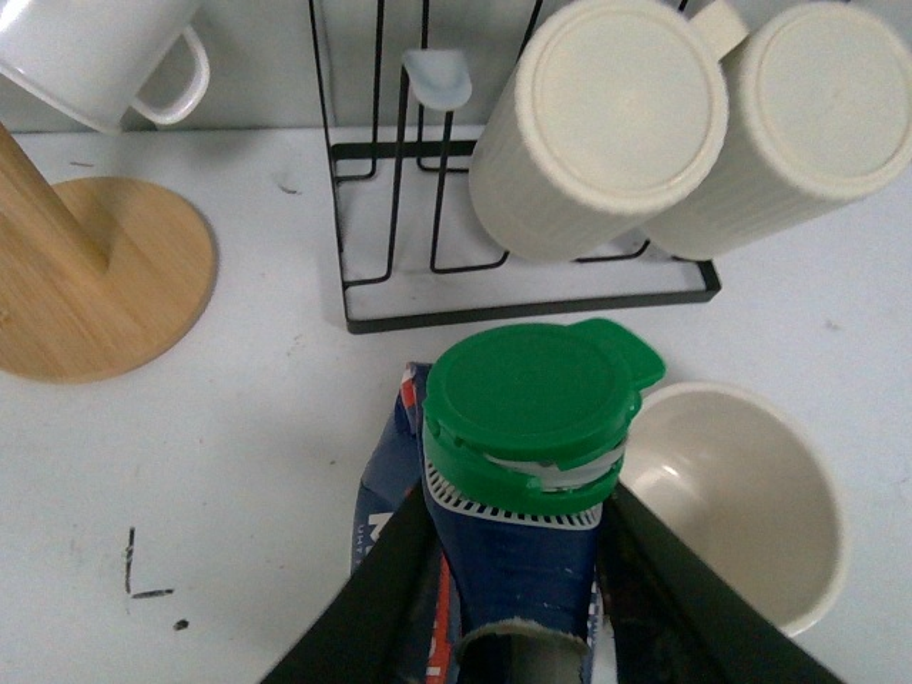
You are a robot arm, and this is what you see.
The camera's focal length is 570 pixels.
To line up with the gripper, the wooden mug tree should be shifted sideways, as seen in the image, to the right.
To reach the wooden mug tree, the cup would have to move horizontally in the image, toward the left.
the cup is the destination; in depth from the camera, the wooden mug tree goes closer
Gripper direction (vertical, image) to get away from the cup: down.
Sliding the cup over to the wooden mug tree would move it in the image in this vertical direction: down.
